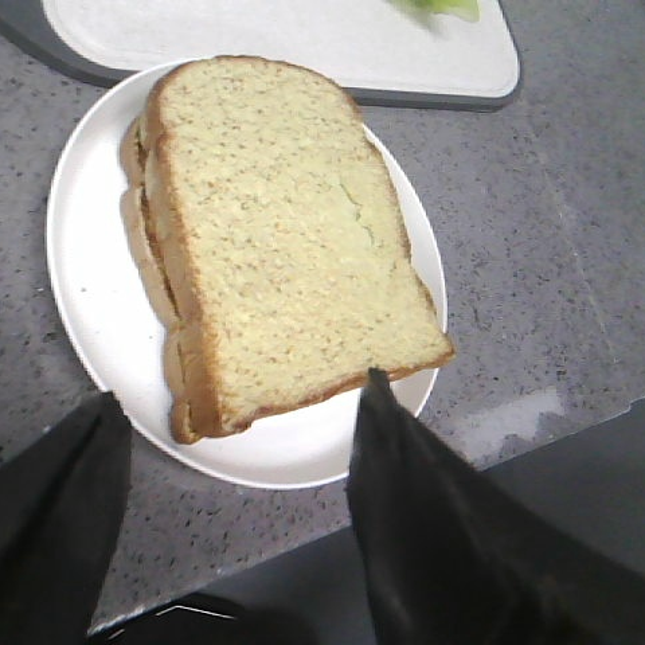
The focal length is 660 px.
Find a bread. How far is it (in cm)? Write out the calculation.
Position in the image: (265, 229)
Edge pixels: (202, 61), (316, 401)
Span in pixels = sqrt((316 - 202)^2 + (401 - 61)^2) = 359 px
True span: about 13.7 cm
Distance from the camera = focal length * true span / span in pixels = 660 * 13.7 / 359 = 25.2 cm
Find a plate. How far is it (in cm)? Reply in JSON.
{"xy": [298, 449], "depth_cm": 26.3}
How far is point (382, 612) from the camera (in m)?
0.101
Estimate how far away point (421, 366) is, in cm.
26.7
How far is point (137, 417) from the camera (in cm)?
23.1
